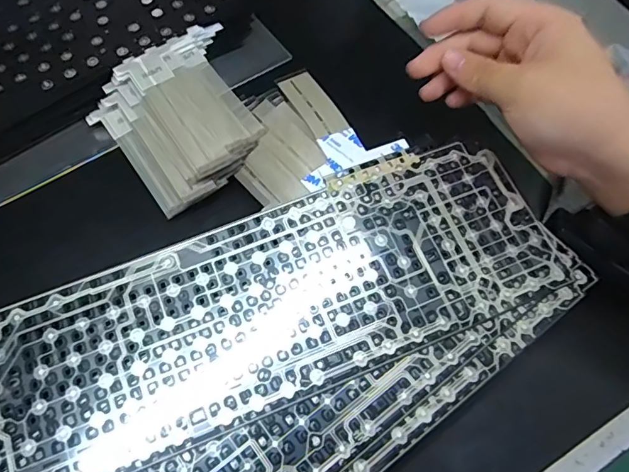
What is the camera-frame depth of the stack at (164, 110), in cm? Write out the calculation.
Opposite edges: (88, 116), (213, 38)
True size across the view ≈ 11.2 cm
Apparent size = √((213 - 88)² + (116 - 38)²) = 147 px
Focal length ≈ 470 px
Distance from the camera = focal length × true size / apparent size = 470 × 11.2 / 147 = 35.8 cm
